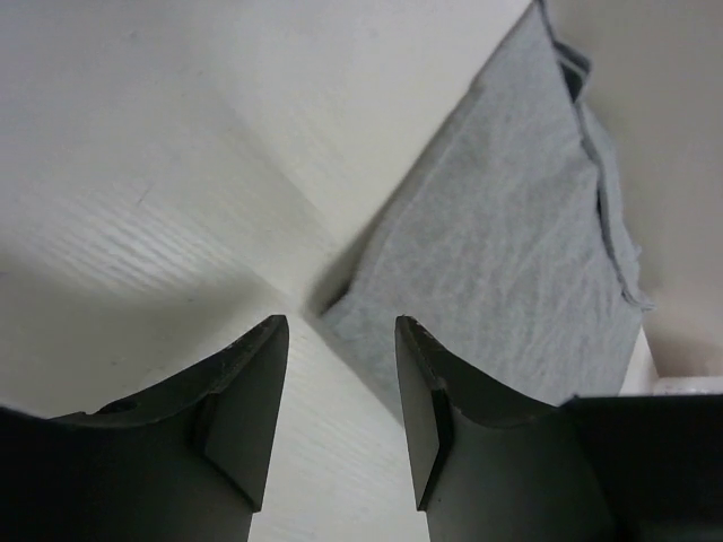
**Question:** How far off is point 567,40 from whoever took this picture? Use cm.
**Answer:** 33.5

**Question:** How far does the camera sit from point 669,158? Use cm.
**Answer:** 38.5

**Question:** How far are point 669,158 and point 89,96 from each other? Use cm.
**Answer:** 44.4

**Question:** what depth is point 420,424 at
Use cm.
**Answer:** 10.2

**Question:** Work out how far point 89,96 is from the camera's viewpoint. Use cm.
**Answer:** 12.1

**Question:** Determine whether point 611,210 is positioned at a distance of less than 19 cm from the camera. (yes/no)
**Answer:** no

